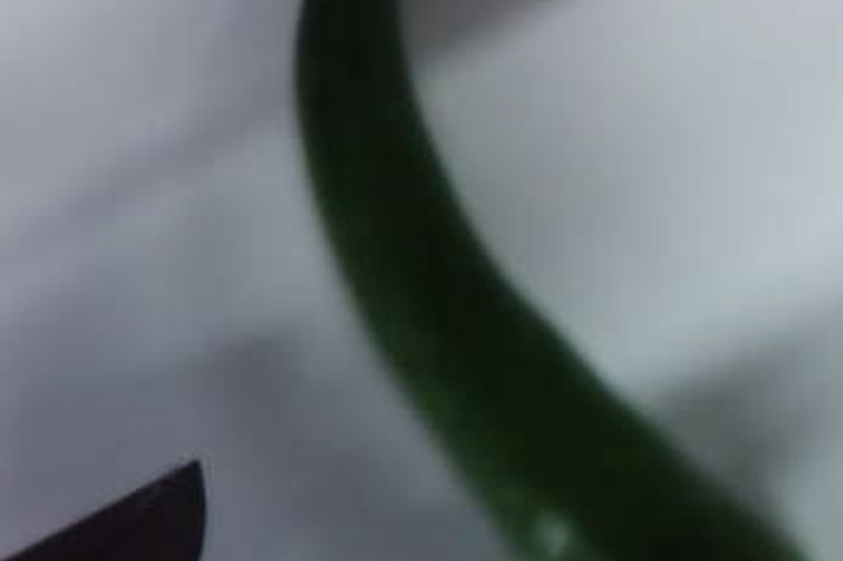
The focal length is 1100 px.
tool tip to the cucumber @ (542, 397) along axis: 3.2 centimeters
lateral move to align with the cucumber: left 0.6 centimeters
